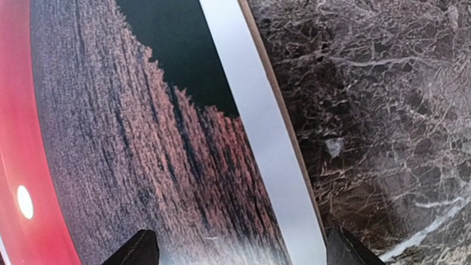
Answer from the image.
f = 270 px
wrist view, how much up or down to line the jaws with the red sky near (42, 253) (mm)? Down 74 mm.
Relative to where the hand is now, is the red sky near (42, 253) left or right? Left.
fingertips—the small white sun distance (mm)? Approx. 176 mm.
